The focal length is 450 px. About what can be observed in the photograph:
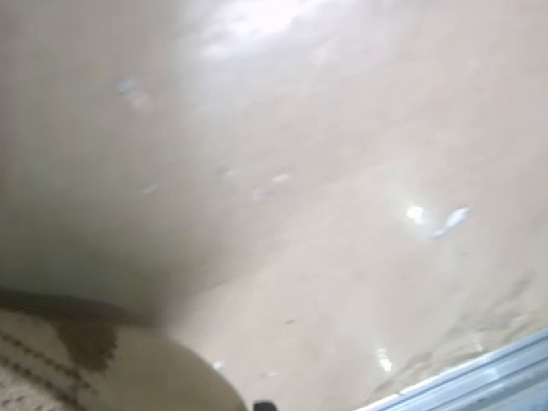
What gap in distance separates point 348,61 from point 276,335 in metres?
0.079

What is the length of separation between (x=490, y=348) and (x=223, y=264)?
5.57 inches

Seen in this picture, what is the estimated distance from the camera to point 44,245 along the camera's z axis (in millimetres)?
81

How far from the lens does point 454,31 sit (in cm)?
7.9

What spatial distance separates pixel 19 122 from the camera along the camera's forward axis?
2.52 inches

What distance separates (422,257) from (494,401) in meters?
0.162

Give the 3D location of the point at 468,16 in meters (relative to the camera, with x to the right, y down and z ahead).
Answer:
(0.034, -0.031, 0.078)

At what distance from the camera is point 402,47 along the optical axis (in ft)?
0.255

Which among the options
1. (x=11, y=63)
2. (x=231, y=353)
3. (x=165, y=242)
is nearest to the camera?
(x=11, y=63)

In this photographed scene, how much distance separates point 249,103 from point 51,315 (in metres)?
0.060

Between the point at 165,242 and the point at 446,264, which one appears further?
the point at 446,264

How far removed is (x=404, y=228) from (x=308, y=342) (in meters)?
0.046

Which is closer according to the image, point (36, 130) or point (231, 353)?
point (36, 130)

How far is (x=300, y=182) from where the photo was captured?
92 mm

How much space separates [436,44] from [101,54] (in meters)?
0.057

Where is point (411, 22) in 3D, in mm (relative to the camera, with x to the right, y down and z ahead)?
(23, -29, 75)

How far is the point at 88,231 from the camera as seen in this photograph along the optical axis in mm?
82

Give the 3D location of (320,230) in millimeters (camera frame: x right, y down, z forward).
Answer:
(10, 5, 104)

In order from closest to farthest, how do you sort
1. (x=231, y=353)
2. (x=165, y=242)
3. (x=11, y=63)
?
(x=11, y=63), (x=165, y=242), (x=231, y=353)

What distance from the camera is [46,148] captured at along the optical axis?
68mm

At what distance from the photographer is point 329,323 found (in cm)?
13.4

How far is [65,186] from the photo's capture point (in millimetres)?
74

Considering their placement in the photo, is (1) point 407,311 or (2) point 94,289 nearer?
(2) point 94,289
